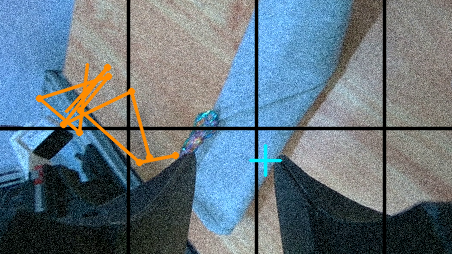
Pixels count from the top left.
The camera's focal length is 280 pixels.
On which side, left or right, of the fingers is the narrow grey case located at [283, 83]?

Right.

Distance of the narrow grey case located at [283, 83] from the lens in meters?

0.234 m.

